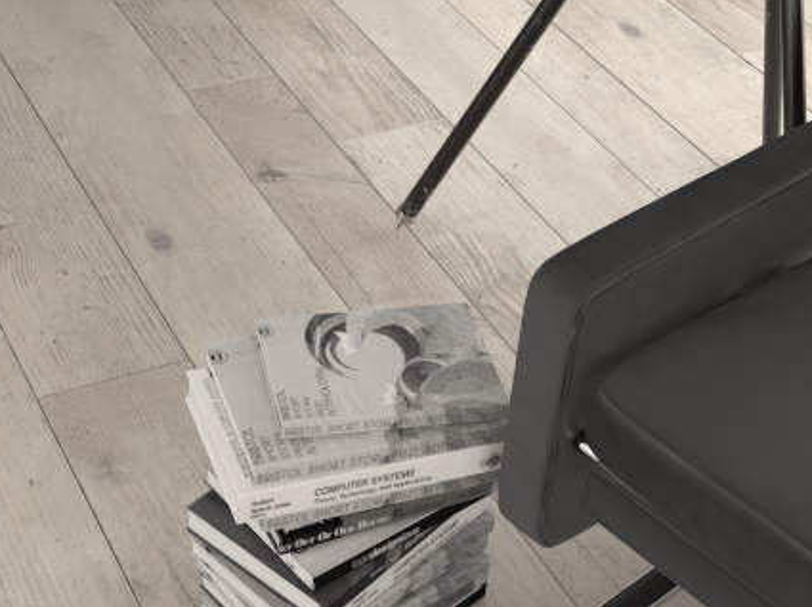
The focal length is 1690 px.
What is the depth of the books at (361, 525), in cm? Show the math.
Endpoints: (204, 475), (487, 493)
Actual size ≈ 31.5 cm
Size in pixels = √((487 - 204)² + (493 - 475)²) = 284 px
Depth = focal length · actual size / size in pixels = 1690 · 31.5 / 284 = 187.4 cm
